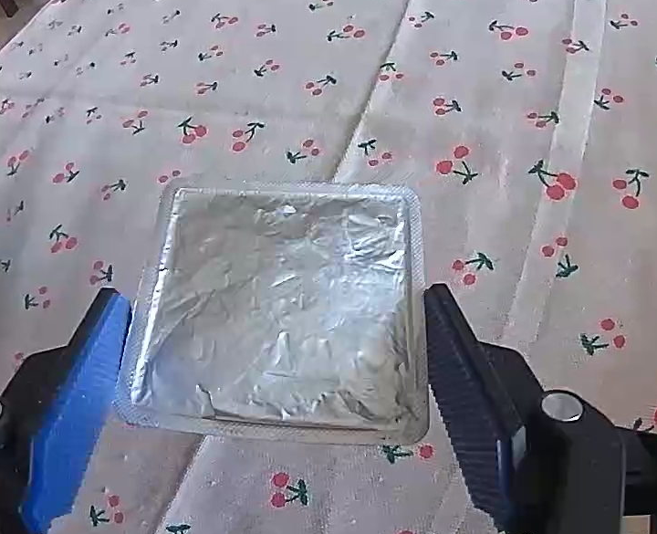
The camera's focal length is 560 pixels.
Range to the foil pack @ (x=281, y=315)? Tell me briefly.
11.6 centimeters or so.

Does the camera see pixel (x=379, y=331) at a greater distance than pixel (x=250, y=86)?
Nope

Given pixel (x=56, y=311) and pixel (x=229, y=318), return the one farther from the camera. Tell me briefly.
It's pixel (x=56, y=311).

